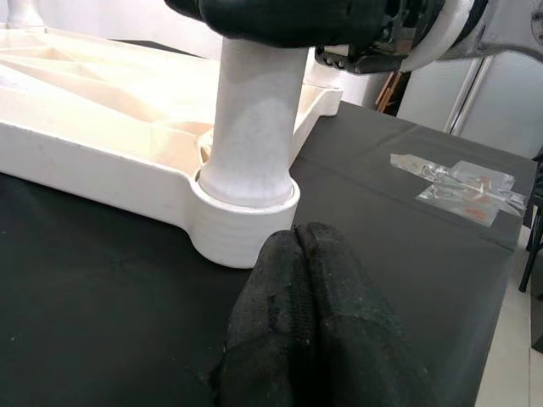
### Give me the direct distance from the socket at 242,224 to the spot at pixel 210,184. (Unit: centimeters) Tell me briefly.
Roughly 2.7 cm in a straight line.

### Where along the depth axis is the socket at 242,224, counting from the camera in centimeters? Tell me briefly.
Depth: 18.0 cm.

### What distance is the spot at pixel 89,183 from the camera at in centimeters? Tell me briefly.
Around 21.9 cm.

